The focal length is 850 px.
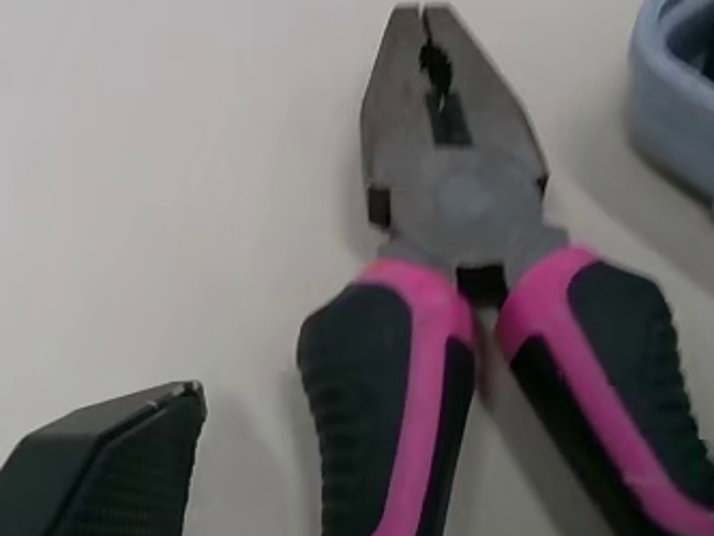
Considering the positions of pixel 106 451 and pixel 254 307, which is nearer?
pixel 106 451

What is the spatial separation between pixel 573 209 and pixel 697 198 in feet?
0.063

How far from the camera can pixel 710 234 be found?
0.121m

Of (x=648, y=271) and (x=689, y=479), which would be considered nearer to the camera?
(x=689, y=479)

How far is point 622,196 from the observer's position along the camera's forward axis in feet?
0.413

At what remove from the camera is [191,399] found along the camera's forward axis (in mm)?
100

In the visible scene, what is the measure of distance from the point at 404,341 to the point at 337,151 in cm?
5.1

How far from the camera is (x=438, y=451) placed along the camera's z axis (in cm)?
8.5

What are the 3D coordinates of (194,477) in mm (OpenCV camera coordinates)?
(-19, 25, 100)

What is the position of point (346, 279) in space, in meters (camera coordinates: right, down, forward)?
(-0.001, 0.002, 0.118)

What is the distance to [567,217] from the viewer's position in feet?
0.409

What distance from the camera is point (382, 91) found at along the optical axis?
12.7 centimetres

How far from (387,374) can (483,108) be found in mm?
47

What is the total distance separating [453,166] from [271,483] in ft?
0.159

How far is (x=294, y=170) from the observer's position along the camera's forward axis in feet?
0.432

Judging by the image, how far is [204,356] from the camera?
0.110 metres

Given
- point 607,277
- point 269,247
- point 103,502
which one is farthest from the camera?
point 269,247

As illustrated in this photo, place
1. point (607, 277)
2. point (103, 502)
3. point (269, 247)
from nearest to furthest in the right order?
1. point (103, 502)
2. point (607, 277)
3. point (269, 247)

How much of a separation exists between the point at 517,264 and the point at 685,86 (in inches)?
1.38

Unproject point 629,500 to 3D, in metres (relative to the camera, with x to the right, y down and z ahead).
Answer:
(0.029, 0.025, 0.085)

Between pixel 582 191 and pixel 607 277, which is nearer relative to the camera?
pixel 607 277

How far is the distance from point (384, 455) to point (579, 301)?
3.1 centimetres

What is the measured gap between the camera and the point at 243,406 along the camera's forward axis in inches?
4.17
